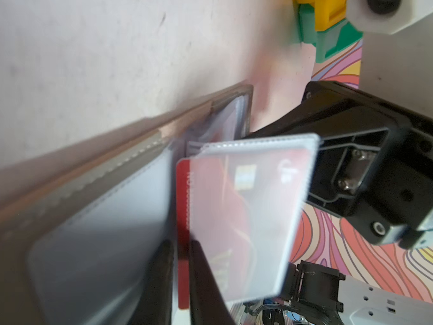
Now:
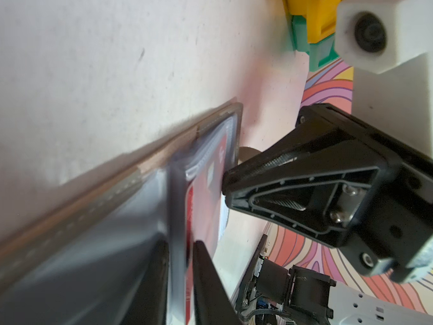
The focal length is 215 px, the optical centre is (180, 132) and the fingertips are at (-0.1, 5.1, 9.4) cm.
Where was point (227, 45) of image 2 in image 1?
[239, 24]
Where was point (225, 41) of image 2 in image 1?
[238, 19]
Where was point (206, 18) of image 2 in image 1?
out of view
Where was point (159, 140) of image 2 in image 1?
[177, 109]
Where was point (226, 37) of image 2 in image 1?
[238, 15]
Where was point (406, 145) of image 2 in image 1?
[416, 112]
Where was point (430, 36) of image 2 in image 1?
out of view
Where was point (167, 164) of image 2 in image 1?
[184, 134]
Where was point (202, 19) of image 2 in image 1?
out of view
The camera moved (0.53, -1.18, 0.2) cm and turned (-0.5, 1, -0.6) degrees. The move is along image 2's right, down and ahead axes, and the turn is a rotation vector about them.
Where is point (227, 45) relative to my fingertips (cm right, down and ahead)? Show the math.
In image 1: (239, 24)
Lens distortion: small
Corrected for the turn = (239, 24) rotated by (0.5, -1, 0.6) degrees = (236, 23)
Parallax in y = 23 - 45 = -22 px
Pixels from centre = 23 - 132 = -109 px
Depth = (focal length * move down - pixels from centre * move ahead) / parallax = (215 * (-1.18) - (-109) * 0.2) / (-22) = (-253.7 - (-21.8)) / (-22) = -231.9 / (-22) = 10.5 cm
Right of the camera ~ 2.3 cm
Down from the camera ~ -4.0 cm
From the fingertips = (right, down, depth) - fingertips = (2.3, -4.0, 10.5) - (-0.1, 5.1, 9.4) = (2.4, -9.1, 1.1) cm
Would closing now pinch that exact spot? no
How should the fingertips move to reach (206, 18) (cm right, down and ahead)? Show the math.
In image 1: out of view, so can't triangulate
Depth ~ 8.7 cm
Right of the camera ~ 1.1 cm
Down from the camera ~ -4.3 cm
From the fingertips = (right, down, depth) - fingertips = (1.1, -4.3, 8.7) - (-0.1, 5.1, 9.4) = (1.2, -9.4, -0.7) cm
Would closing now pinch that exact spot? no
